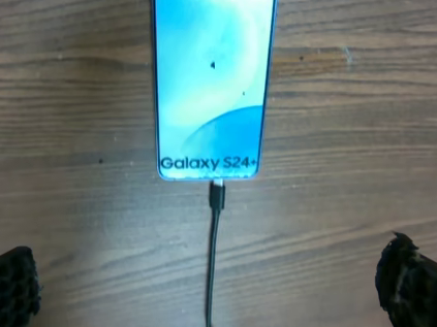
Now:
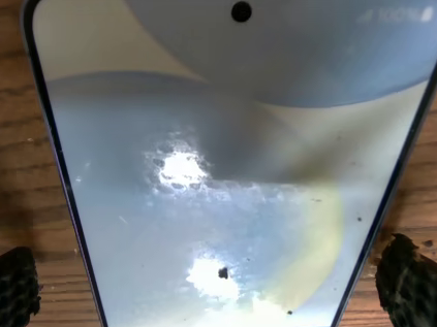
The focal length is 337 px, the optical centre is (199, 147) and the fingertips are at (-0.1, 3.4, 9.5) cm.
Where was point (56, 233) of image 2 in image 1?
[142, 51]
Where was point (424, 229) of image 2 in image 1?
[297, 49]
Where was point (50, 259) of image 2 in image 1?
[134, 69]
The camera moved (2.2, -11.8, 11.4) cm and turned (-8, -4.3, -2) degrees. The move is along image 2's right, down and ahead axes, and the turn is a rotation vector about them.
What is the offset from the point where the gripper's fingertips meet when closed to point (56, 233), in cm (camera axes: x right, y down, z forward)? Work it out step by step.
Match in image 1: (142, 51)
Lens distortion: small
Corrected for the turn = (142, 51) rotated by (8, 4.3, 2) degrees = (170, -3)
Shift in y = -3 - 233 = -236 px
Pixels from centre = -3 - 147 = -150 px
Depth = (focal length * move down - pixels from centre * move ahead) / shift = (337 * (-11.8) - (-150) * 11.4) / (-236) = (-3976.6 - (-1710)) / (-236) = -2266.6 / (-236) = 9.6 cm
Right of the camera = (x - centre x) * depth / focal length = (56 - 199) * 9.6 / 337 = -4.1 cm
Down from the camera = (y - centre y) * depth / focal length = (233 - 147) * 9.6 / 337 = 2.4 cm
From the fingertips = (right, down, depth) - fingertips = (-4.1, 2.4, 9.6) - (-0.1, 3.4, 9.5) = (-4.0, -1.0, 0.1) cm
Between the fingers? maybe
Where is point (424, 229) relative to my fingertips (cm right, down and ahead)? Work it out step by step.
Match in image 1: (297, 49)
Lens distortion: small
Corrected for the turn = (297, 49) rotated by (8, 4.3, 2) degrees = (336, -4)
Shift in y = -4 - 229 = -233 px
Pixels from centre = -4 - 147 = -151 px
Depth = (focal length * move down - pixels from centre * move ahead) / shift = (337 * (-11.8) - (-151) * 11.4) / (-233) = (-3976.6 - (-1721.4)) / (-233) = -2255.2 / (-233) = 9.7 cm
Right of the camera = (x - centre x) * depth / focal length = (424 - 199) * 9.7 / 337 = 6.5 cm
Down from the camera = (y - centre y) * depth / focal length = (229 - 147) * 9.7 / 337 = 2.4 cm
From the fingertips = (right, down, depth) - fingertips = (6.5, 2.4, 9.7) - (-0.1, 3.4, 9.5) = (6.6, -1.0, 0.2) cm
Between the fingers? no
